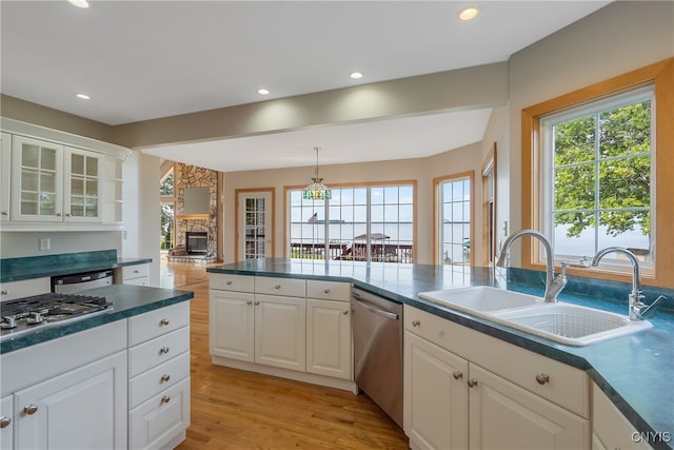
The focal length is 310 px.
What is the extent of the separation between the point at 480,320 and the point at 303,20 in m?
1.91

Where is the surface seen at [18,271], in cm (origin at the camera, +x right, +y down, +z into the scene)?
(-276, 40, 267)

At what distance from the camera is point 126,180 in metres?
4.02

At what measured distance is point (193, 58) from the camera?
2301 mm

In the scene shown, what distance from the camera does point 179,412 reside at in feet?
5.59

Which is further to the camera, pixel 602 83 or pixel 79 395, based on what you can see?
pixel 602 83

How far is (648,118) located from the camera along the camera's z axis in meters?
1.58

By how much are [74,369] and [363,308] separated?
58.9 inches

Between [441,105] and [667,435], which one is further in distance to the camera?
[441,105]

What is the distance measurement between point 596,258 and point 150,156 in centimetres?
508

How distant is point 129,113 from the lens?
349 cm

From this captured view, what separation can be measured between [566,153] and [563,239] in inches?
22.0

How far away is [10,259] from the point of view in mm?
2760

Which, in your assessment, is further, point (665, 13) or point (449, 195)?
point (449, 195)

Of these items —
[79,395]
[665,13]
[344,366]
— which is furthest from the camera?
[344,366]

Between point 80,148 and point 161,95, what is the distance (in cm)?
107

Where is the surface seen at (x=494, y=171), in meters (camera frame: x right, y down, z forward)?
(1.57, -0.53, 3.06)

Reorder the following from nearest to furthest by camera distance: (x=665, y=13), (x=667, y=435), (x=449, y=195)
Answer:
(x=667, y=435)
(x=665, y=13)
(x=449, y=195)

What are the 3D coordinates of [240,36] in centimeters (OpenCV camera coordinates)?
(-63, -124, 203)

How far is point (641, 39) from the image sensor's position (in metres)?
1.54

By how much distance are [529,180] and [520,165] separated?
13cm

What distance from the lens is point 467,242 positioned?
4.91 m

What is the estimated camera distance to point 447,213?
541 centimetres
